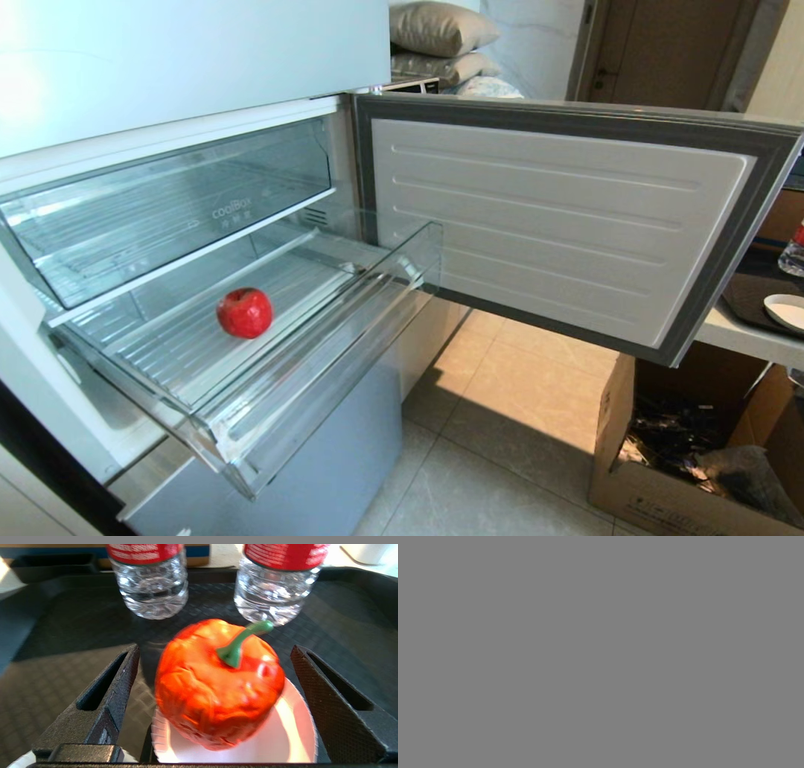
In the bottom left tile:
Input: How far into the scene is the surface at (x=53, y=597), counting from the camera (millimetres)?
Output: 229 mm
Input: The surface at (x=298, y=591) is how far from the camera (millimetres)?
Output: 170 mm
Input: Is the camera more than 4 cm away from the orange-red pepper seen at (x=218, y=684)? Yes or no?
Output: yes
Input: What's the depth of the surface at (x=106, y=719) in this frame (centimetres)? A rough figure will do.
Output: 7 cm
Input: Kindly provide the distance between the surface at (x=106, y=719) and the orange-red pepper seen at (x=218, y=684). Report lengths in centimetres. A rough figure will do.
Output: 5 cm
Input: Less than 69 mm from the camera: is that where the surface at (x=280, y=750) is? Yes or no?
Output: no
